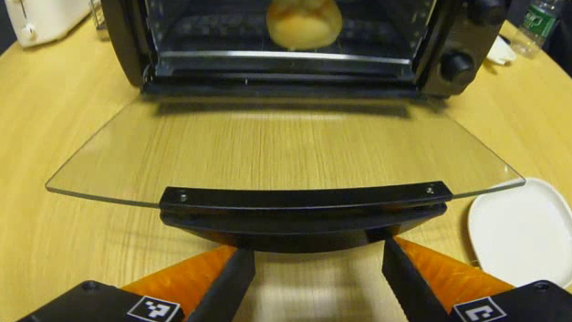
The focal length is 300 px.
Find the door handle. Give the pixel, then the depth in mm. x=306, y=206, 118 mm
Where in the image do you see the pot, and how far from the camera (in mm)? I don't see a pot.
Depth of the spot at pixel x=460, y=144 from the viewer? (in mm) Tell me briefly. Roughly 237 mm.
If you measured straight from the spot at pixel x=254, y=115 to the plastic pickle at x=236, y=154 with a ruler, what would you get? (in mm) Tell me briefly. I can't find the plastic pickle in this picture.
